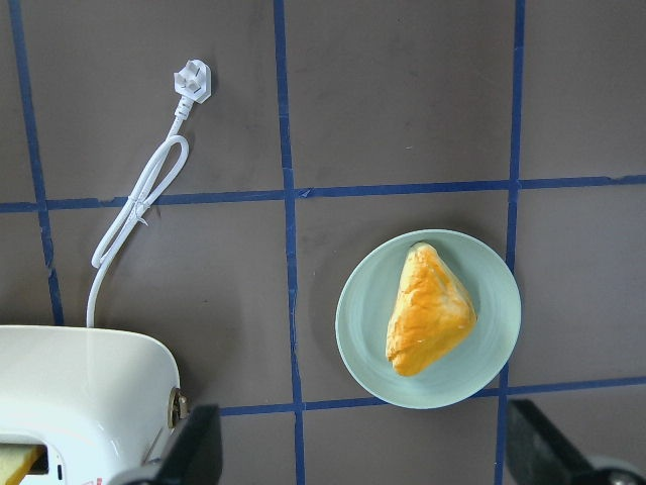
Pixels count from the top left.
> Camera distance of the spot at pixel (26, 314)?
47.3 cm
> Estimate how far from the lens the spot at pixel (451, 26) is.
44.7 cm
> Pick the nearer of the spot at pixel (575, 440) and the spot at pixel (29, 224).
the spot at pixel (29, 224)
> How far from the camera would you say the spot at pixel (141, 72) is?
43.5 cm
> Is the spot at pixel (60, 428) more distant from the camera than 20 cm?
yes
